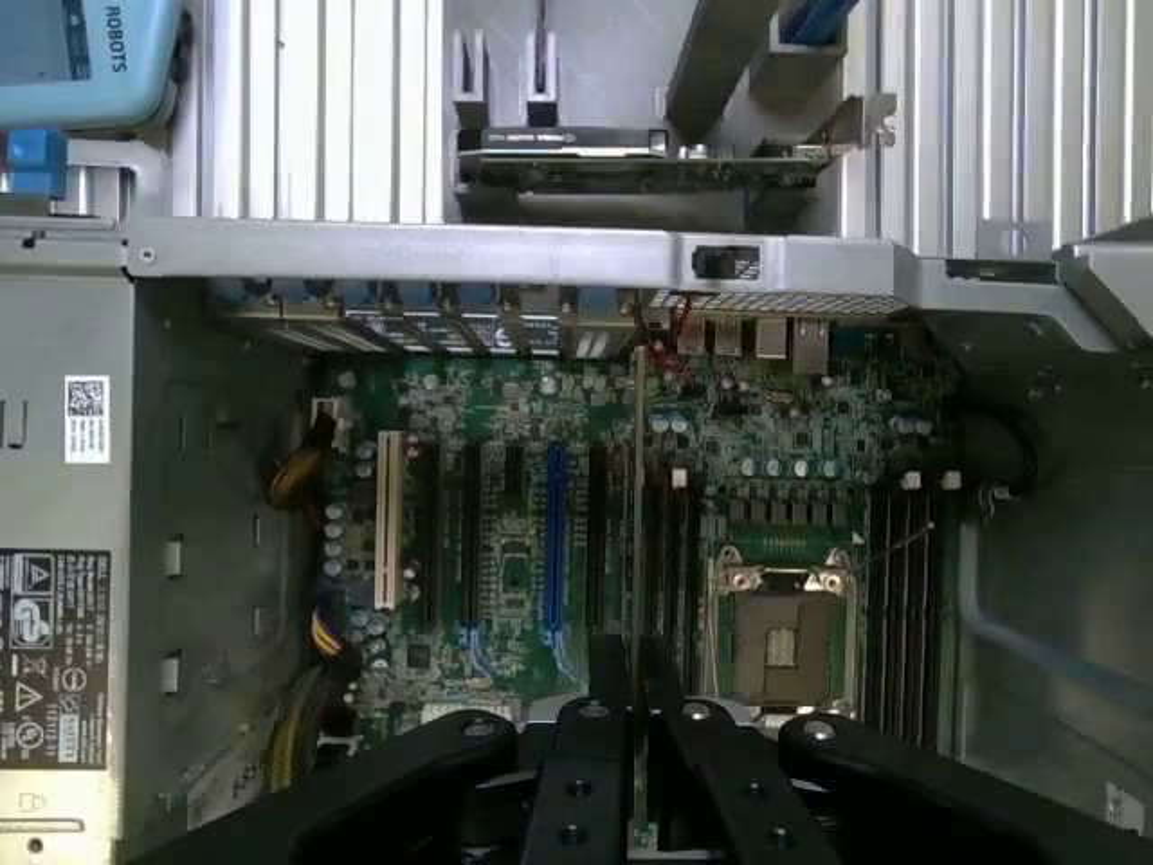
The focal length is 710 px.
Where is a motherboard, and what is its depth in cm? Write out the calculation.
Pixel: (487, 494)
Edge pixels: (323, 548), (868, 513)
Apparent size = sqrt((868 - 323)^2 + (548 - 513)^2) = 546 px
Physical size ≈ 27.2 cm
Distance from the camera = focal length * physical size / apparent size = 710 * 27.2 / 546 = 35.4 cm
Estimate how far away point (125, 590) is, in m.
0.208
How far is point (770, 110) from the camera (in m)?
0.373
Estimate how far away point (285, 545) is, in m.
0.323
